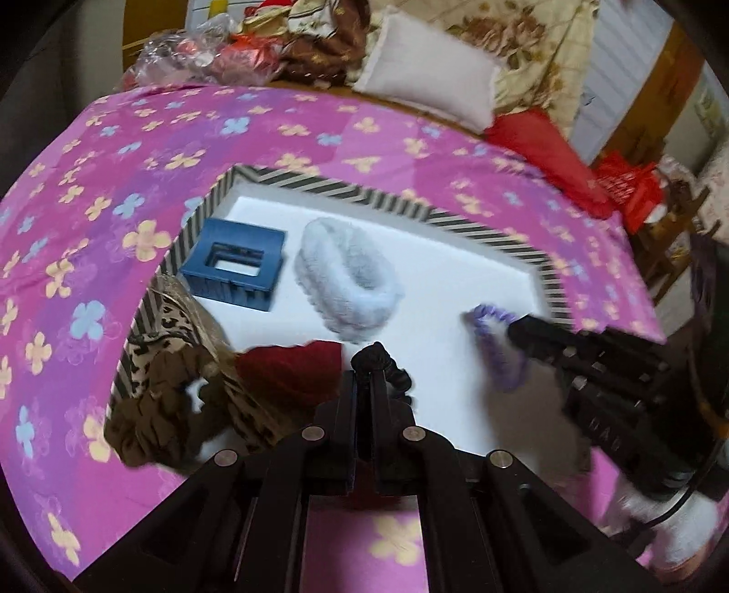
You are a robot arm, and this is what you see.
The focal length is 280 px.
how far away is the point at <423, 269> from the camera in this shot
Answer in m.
That's 0.238 m.

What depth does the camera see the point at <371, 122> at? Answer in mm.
Looks like 387 mm.

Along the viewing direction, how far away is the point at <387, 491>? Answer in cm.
Maybe 6.4 cm.

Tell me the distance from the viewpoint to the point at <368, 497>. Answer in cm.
Maybe 13.9 cm.

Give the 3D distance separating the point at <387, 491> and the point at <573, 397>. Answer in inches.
Roughly 3.8 in in a straight line.

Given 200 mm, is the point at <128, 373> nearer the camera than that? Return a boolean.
true

